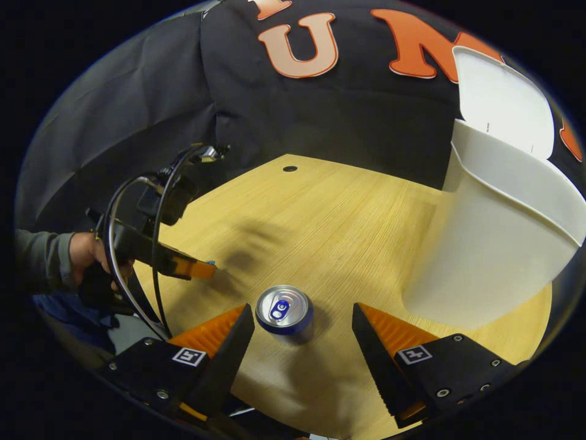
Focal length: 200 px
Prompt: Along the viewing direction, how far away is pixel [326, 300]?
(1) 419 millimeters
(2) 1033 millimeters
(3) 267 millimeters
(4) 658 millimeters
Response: 3

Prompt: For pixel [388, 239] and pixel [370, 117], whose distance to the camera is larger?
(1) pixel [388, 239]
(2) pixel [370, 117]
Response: 2

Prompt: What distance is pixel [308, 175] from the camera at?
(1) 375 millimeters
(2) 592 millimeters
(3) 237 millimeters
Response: 2

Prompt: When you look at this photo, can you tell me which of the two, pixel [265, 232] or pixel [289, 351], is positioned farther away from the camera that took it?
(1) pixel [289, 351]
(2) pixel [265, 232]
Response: 2

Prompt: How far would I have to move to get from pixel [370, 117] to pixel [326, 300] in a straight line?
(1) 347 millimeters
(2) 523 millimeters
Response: 2

